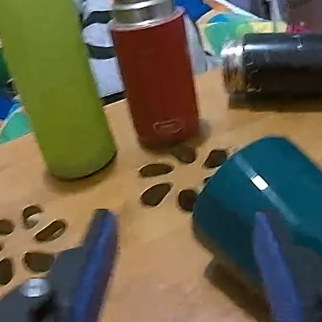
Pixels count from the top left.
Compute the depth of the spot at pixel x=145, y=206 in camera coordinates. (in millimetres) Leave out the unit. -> 264
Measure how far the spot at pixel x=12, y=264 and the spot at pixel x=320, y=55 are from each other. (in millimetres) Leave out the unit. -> 302
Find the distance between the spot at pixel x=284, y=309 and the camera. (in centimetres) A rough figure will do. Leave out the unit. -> 8
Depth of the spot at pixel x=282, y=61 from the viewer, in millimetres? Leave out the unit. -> 301
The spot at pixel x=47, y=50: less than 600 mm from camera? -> Yep
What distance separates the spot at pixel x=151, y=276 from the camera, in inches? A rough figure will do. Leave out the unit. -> 8
